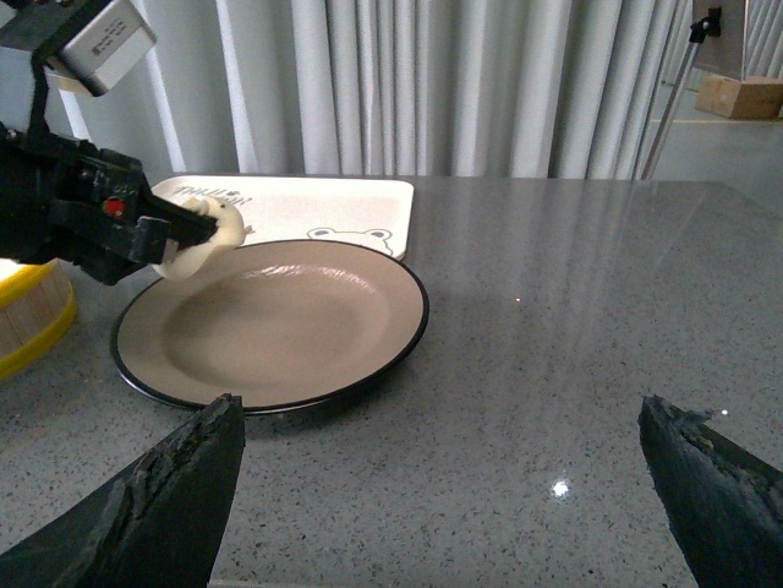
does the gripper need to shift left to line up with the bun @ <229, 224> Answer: yes
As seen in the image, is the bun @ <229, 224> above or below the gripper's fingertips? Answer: above
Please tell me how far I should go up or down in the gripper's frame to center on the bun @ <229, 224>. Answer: 5.9 cm down
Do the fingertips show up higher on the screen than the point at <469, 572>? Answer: yes
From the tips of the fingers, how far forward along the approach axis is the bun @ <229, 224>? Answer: around 25.6 cm
